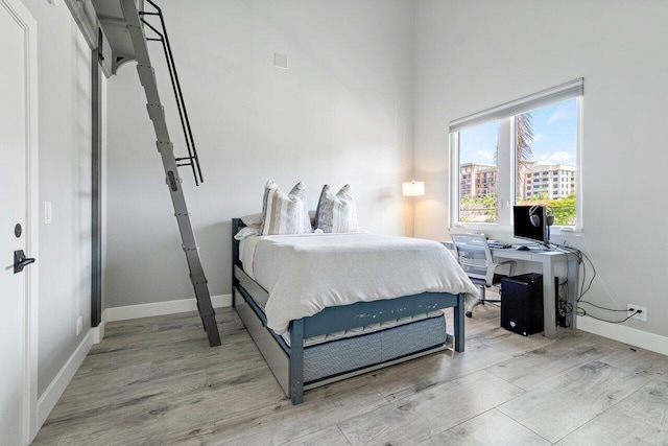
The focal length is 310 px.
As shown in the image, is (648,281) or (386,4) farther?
(386,4)

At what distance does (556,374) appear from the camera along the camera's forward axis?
1.92 meters

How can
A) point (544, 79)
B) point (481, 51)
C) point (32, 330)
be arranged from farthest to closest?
point (481, 51), point (544, 79), point (32, 330)

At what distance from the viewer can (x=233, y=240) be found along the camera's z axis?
3.37 metres

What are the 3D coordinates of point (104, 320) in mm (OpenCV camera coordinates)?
(-2038, 863, 2748)

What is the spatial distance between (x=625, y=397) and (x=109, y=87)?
4471mm

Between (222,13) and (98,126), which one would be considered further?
(222,13)

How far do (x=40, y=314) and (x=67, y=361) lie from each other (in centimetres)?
51

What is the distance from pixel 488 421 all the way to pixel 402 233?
316 centimetres

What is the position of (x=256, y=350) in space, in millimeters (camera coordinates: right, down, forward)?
(-576, 943, 2289)

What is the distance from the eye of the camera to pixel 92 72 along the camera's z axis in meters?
2.33

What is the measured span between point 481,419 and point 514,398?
0.31 m

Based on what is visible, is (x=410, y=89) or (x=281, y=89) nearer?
(x=281, y=89)

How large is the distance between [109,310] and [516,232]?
3956 millimetres

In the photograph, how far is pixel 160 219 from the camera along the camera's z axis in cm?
310

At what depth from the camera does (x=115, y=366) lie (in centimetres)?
204

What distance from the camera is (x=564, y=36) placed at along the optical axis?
9.16 ft

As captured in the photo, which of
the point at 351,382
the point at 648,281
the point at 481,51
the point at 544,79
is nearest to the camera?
the point at 351,382

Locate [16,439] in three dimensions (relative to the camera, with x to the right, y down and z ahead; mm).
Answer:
(-1303, 886, 1267)

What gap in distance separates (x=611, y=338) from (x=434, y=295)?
164 cm

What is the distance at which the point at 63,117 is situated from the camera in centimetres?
179

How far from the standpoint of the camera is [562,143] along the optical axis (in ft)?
9.60

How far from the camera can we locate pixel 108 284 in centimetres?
291
